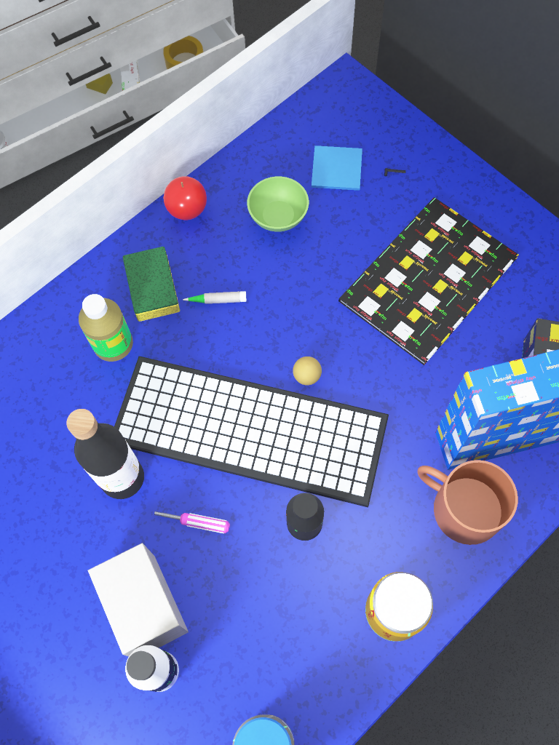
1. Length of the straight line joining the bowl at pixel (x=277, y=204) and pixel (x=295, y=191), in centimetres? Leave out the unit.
3.3
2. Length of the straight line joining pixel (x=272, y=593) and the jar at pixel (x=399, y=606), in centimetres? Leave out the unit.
17.8
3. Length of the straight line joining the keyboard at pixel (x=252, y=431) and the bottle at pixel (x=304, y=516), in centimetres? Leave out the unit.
17.0
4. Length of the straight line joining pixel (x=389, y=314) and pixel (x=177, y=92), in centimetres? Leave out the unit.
124.3
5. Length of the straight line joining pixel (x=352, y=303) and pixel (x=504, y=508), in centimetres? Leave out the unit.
35.4
